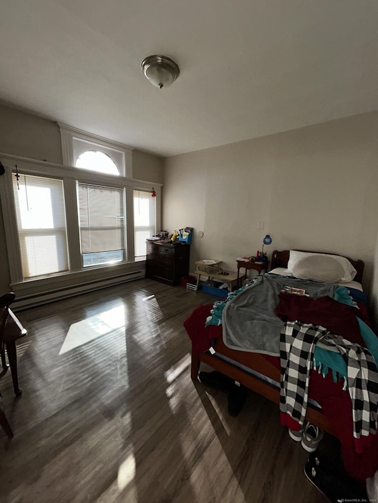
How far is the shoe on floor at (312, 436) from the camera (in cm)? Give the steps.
Edge pixels: (317, 426), (304, 450)
True span ~ 15.6 cm
Span in the image = sqrt((317 - 304)**2 + (450 - 426)**2) = 27 px
Focal length ~ 200 px
Depth = focal length * true span / span in the image = 200 * 15.6 / 27 = 115.6 cm
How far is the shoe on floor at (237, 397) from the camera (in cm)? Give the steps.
Edge pixels: (240, 384), (231, 416)
True span ~ 24.5 cm
Span in the image = sqrt((240 - 231)**2 + (416 - 384)**2) = 33 px
Depth = focal length * true span / span in the image = 200 * 24.5 / 33 = 148.5 cm
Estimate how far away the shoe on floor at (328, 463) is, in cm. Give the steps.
Edge pixels: (306, 463), (347, 474)
True span ~ 23.0 cm
Span in the image = sqrt((347 - 306)**2 + (474 - 463)**2) = 42 px
Depth = focal length * true span / span in the image = 200 * 23.0 / 42 = 109.5 cm
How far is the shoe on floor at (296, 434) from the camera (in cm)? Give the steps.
Edge pixels: (288, 434), (302, 434)
True span ~ 8.0 cm
Span in the image = 302 - 288 = 14 px
Depth = focal length * true span / span in the image = 200 * 8.0 / 14 = 114.3 cm
